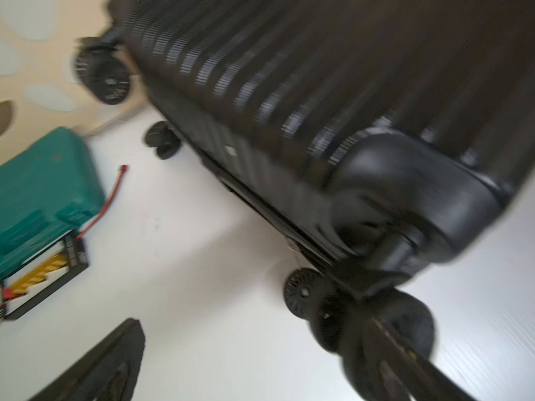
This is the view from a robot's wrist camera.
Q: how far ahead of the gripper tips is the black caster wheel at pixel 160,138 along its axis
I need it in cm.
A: The remaining forward travel before the fingers are even with the black caster wheel at pixel 160,138 is 34.0 cm.
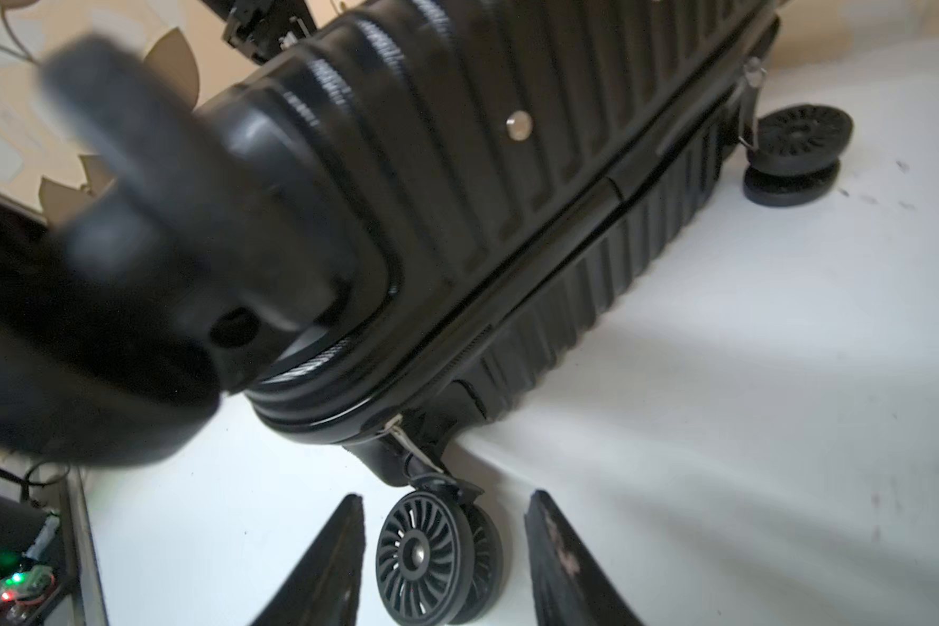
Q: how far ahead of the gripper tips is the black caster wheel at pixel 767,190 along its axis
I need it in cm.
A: The remaining forward travel before the fingers are even with the black caster wheel at pixel 767,190 is 19.8 cm.
